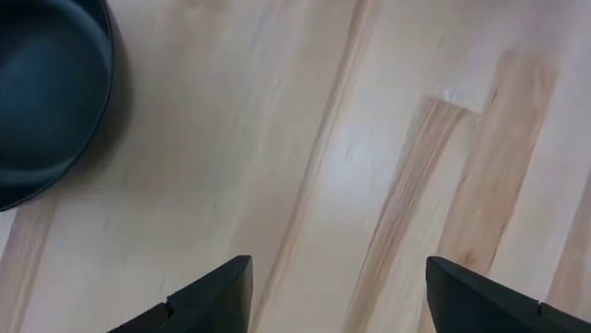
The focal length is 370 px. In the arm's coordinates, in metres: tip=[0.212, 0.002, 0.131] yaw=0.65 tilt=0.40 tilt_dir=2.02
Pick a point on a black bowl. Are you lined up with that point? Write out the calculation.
Black bowl: at (5, 100)
Spot straight below the gripper: (302, 243)
Gap right in the picture ~ -0.199 m
Gap up in the picture ~ 0.096 m
Picture right, in the arm's axes = (cos(yaw), sin(yaw)) = (cos(0.65), sin(0.65)) = (0.796, 0.605)
Picture up, in the arm's axes = (-sin(yaw), cos(yaw)) = (-0.605, 0.796)
Move = gap right * picture right + gap up * picture up = -0.199 * (0.796, 0.605) + 0.096 * (-0.605, 0.796) = (-0.216, -0.044) m
Target = tip + move = (0.212, 0.002) + (-0.216, -0.044) = (-0.004, -0.042) m
Distance to move = sqrt((-0.216)**2 + (-0.044)**2) = 0.220 m
Lined up (within 0.02 m)? 0.220 >= 0.02, so no
